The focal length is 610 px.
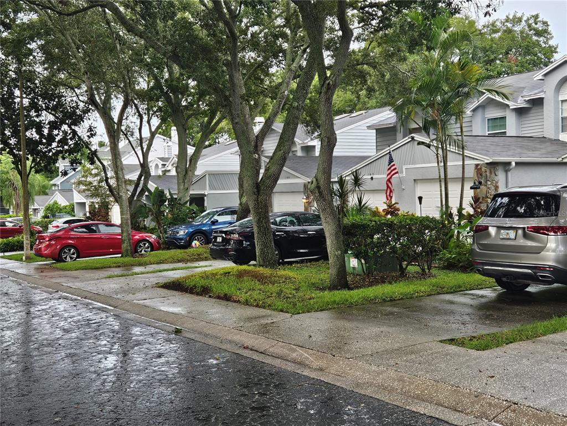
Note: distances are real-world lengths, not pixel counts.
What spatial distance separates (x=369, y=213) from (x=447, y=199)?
7.41ft

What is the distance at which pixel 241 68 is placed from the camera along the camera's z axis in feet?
79.4

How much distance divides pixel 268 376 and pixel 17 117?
21.1m

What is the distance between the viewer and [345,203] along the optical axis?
556 inches

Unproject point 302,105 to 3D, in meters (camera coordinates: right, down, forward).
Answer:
(0.45, -2.61, 14.79)

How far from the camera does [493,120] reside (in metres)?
25.3

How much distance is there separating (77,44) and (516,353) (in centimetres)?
1834

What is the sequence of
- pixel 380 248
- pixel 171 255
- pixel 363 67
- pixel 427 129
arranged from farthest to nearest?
pixel 363 67, pixel 171 255, pixel 427 129, pixel 380 248

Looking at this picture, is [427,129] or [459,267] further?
[427,129]

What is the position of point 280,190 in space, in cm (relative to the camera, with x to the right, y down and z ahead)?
(-15, -114, 3106)

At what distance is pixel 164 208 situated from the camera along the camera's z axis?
27906 millimetres

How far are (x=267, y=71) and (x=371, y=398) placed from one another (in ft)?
68.9

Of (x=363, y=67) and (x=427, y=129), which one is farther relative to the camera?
(x=363, y=67)

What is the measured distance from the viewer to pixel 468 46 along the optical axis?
20922 mm

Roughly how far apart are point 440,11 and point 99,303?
9.66 m

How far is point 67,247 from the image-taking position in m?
22.1

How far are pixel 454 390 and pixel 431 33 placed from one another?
12.9 m

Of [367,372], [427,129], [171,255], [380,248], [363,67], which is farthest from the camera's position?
[363,67]

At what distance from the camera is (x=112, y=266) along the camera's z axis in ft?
61.7

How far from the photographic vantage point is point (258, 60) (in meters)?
24.5

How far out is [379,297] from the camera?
10414mm

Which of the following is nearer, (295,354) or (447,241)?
(295,354)

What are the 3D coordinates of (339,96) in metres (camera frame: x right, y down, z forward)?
(4.80, -10.04, 52.66)
